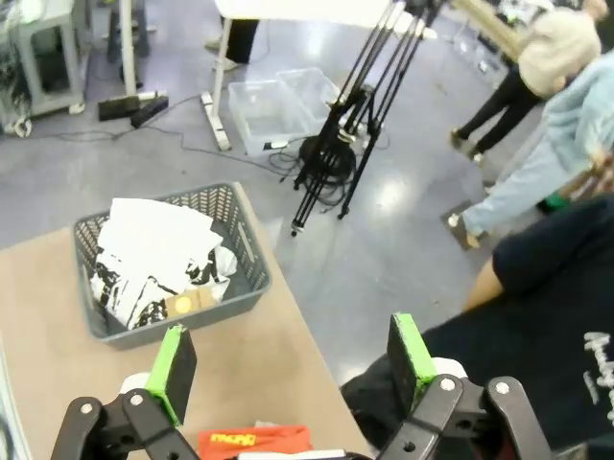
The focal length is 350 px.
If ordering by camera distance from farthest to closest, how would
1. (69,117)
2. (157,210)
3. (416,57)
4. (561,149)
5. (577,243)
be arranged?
(416,57) > (69,117) > (561,149) > (157,210) > (577,243)

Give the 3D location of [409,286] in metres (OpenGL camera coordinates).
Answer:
(0.549, -0.255, -1.822)

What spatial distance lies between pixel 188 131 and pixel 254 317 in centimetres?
165.4

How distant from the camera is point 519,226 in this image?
2.36 m

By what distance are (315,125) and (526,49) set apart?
65.57 inches

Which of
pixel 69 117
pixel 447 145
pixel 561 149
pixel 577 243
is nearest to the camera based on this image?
pixel 577 243

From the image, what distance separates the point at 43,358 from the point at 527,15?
233.85 inches

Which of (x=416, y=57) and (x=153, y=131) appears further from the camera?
(x=416, y=57)

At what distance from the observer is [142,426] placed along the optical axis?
3.11 inches

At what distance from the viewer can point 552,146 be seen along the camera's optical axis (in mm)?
1313

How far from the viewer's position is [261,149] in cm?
195.1

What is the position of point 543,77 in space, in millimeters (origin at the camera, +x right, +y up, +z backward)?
(1600, 1097, -1796)

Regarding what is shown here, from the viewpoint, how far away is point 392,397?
2.397ft

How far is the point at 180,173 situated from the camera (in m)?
1.79

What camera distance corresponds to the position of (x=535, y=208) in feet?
8.39

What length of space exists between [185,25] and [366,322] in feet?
9.29

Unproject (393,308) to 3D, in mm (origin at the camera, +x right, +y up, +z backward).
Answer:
(442, -354, -1728)

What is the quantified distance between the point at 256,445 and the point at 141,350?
265 mm

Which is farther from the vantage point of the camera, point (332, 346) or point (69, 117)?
point (69, 117)

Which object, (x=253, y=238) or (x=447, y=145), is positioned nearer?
(x=253, y=238)

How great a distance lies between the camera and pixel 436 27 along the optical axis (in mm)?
4116

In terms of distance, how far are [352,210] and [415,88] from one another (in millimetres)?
1698

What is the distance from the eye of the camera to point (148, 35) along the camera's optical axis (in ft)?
7.77
